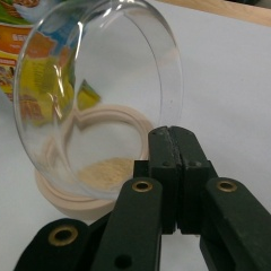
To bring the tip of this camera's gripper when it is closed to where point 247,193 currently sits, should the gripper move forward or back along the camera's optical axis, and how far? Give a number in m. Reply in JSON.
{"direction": "back", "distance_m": 0.045}

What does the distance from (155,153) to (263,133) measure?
0.622 ft

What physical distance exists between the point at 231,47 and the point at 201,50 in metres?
0.040

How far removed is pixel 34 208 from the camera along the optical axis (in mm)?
249

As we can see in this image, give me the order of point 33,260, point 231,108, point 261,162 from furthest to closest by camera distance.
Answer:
1. point 231,108
2. point 261,162
3. point 33,260

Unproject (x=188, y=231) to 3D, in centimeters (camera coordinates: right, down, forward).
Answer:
(1.8, 3.2, 8.1)

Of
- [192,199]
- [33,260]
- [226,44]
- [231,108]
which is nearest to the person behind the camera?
[33,260]

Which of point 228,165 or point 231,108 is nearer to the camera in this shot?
point 228,165

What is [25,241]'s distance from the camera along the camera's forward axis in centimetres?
22.9

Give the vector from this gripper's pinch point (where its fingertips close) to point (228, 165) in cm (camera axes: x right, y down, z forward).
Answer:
(7.2, 2.2, 11.3)

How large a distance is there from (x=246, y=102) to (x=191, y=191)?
0.730ft

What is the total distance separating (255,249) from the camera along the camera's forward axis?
47 millimetres

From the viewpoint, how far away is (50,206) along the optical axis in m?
0.246

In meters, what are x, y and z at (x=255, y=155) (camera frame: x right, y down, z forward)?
(0.113, 0.019, 0.224)

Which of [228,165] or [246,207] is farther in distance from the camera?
[228,165]

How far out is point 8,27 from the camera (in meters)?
0.234

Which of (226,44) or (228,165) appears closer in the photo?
(228,165)

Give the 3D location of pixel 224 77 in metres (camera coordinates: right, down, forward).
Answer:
(0.111, -0.073, 0.300)

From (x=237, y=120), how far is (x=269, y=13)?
26.6 centimetres

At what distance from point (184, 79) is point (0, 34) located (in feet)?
0.681

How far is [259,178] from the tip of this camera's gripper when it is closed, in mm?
138

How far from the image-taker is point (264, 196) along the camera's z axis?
0.198 metres

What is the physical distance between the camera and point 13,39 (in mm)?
241

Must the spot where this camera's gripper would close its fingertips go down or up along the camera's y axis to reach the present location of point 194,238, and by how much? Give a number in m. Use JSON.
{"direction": "down", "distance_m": 0.076}

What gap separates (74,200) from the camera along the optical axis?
0.136m

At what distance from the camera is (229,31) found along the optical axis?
361 mm
